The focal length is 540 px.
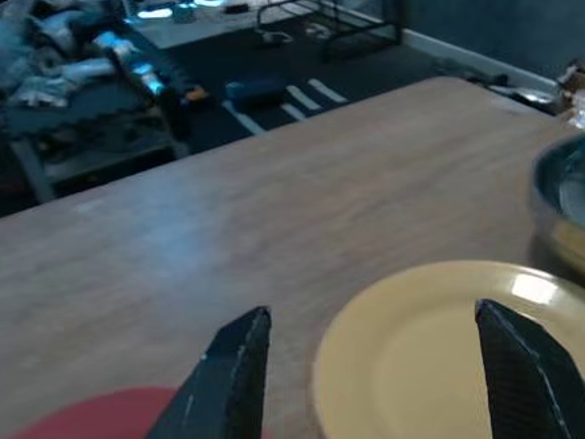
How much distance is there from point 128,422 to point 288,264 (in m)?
0.183

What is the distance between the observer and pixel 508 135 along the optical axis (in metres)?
0.595

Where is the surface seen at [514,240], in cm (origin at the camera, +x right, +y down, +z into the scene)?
(18.5, 1.8, 43.6)

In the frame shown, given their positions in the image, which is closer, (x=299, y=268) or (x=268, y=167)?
(x=299, y=268)

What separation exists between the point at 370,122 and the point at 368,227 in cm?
22.1

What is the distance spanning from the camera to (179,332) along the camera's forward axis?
404mm

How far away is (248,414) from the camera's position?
0.271 feet

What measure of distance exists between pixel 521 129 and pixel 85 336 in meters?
0.498

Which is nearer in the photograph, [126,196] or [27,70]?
[126,196]

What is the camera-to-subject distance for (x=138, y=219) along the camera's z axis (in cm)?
54.4

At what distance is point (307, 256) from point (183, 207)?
158 mm

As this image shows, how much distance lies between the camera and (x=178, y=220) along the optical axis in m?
0.533

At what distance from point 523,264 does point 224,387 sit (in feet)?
1.263

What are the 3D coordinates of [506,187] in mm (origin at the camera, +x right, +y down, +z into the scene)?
(206, -30, 508)

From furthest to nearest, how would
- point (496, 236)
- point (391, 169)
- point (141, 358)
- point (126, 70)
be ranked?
1. point (126, 70)
2. point (391, 169)
3. point (496, 236)
4. point (141, 358)

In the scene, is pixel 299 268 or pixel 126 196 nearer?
pixel 299 268

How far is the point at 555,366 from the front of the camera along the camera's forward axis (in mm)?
78

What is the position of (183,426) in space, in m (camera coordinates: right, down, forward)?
(-0.015, 0.029, 0.074)

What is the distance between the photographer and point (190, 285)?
17.69 inches

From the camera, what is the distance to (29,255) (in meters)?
0.519

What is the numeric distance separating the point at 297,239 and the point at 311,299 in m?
0.082

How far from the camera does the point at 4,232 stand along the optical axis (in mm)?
558

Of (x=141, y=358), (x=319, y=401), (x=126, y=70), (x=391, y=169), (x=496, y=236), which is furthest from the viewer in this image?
(x=126, y=70)
